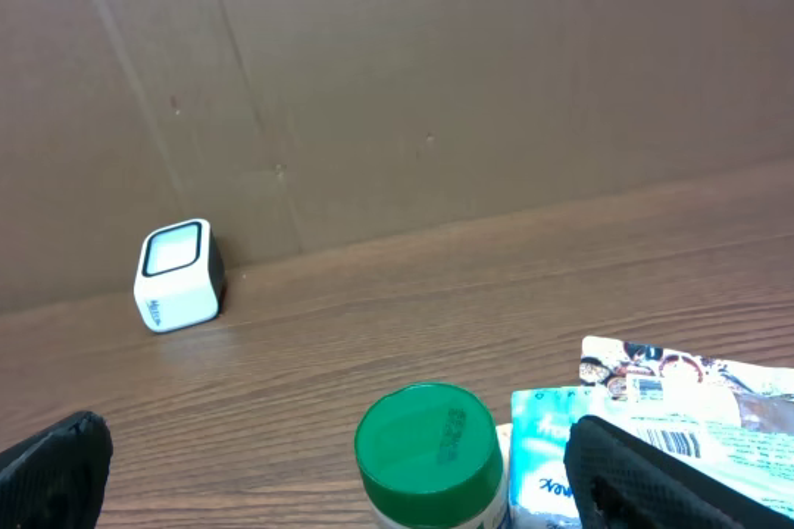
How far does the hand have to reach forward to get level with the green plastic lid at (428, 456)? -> That'd be 8.2 cm.
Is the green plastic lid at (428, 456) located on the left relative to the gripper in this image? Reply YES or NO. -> NO
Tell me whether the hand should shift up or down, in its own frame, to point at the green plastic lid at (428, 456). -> The gripper should go down.
